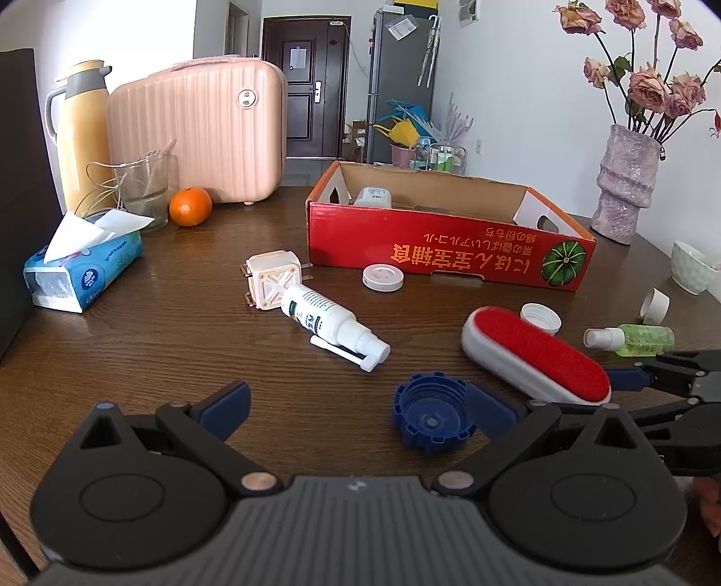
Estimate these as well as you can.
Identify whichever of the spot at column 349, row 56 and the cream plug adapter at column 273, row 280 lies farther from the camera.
That's the spot at column 349, row 56.
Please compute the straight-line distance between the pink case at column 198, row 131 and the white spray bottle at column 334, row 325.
They're about 39.2 centimeters apart.
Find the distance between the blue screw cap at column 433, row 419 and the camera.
The blue screw cap at column 433, row 419 sits about 19.3 centimeters away.
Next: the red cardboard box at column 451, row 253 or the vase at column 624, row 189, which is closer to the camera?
The red cardboard box is nearer.
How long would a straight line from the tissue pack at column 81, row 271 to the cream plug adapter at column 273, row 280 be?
Around 20.5 centimeters.
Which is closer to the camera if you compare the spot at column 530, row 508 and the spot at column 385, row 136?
Closer: the spot at column 530, row 508
